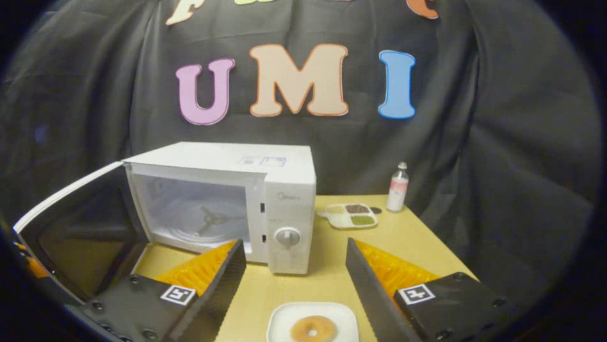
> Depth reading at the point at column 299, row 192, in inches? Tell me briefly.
Looks like 12.9 in.
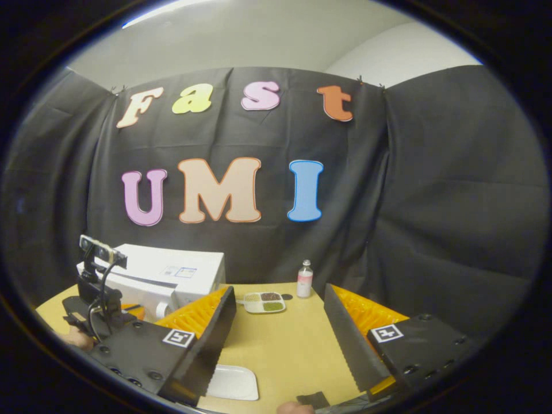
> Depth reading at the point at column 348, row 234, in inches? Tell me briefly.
Looks like 34.7 in.
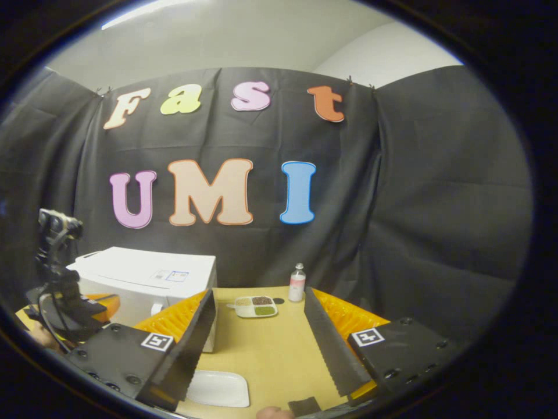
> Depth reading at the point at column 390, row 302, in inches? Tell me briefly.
Looks like 26.3 in.
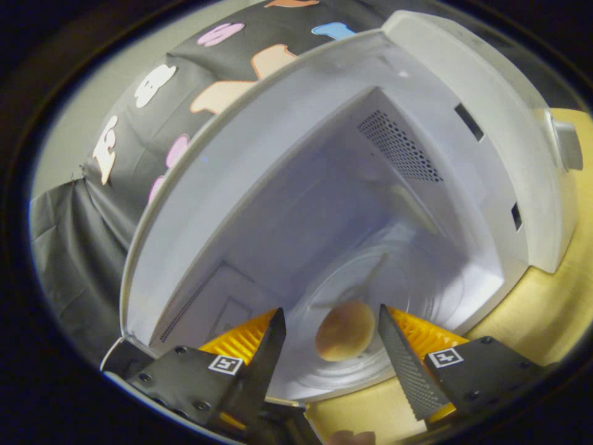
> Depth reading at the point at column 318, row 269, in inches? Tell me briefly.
Looks like 13.4 in.
